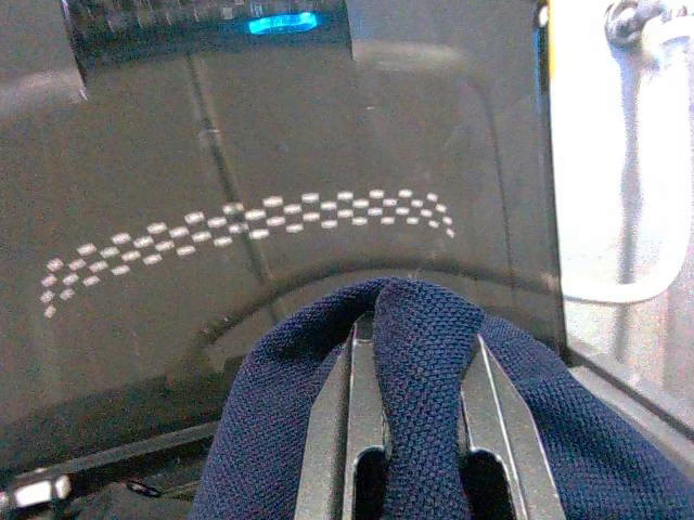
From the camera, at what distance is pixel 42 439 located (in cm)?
27.7

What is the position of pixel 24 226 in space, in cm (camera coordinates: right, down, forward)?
(-18.4, -1.7, 24.4)

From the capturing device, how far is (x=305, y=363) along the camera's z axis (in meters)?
0.105

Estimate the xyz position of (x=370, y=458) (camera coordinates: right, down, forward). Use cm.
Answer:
(0.3, 3.0, 6.6)

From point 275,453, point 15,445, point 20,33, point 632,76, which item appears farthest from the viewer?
point 632,76

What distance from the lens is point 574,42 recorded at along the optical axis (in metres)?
0.501

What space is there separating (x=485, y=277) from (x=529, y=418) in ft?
0.877

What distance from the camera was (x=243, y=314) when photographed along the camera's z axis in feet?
0.968

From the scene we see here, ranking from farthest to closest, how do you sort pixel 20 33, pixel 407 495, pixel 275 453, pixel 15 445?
pixel 15 445, pixel 20 33, pixel 275 453, pixel 407 495

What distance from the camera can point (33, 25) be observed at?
22.1cm

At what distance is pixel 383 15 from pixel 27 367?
0.302 metres

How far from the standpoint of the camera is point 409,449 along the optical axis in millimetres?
65

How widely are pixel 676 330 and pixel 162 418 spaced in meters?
0.729

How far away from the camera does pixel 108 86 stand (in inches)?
9.19

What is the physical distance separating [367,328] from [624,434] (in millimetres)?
54

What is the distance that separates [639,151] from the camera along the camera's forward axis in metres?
0.568

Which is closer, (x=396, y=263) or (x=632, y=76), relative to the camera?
(x=396, y=263)

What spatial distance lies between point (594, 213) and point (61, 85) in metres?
0.589

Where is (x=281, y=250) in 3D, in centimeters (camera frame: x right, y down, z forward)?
(-4.6, -0.5, 28.7)

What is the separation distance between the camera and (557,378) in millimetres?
89

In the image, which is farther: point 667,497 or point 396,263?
point 396,263

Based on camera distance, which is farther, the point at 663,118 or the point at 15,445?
the point at 663,118

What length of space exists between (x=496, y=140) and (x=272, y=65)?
0.154 metres
